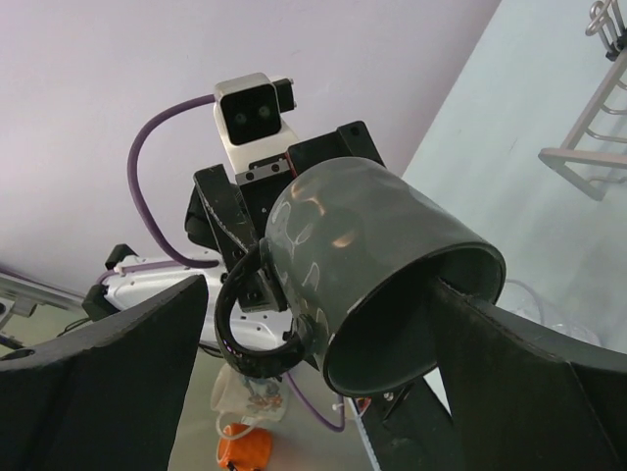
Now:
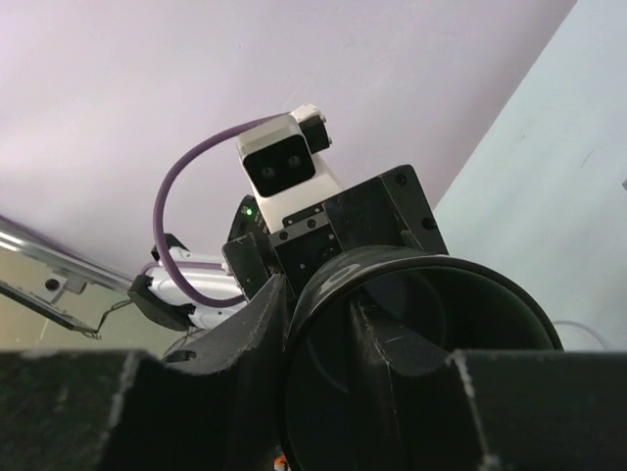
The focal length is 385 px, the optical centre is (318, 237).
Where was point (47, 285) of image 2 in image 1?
out of view
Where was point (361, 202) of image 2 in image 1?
moved
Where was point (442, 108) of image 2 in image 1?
[385, 110]
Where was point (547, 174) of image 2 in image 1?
[481, 160]
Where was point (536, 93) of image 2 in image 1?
[466, 91]
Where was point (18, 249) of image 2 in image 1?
out of view
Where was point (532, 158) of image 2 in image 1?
[468, 147]
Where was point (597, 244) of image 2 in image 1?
[527, 215]
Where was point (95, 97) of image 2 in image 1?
[38, 111]
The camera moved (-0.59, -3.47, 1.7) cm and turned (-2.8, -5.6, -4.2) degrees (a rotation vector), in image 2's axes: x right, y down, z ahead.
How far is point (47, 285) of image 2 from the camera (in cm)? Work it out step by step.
Same point in image 1: out of view, so can't triangulate
Depth by eye ~ 73.4 cm
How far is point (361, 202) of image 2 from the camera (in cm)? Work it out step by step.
Same point in image 1: it moved, so can't triangulate
Depth by eye ~ 25.2 cm
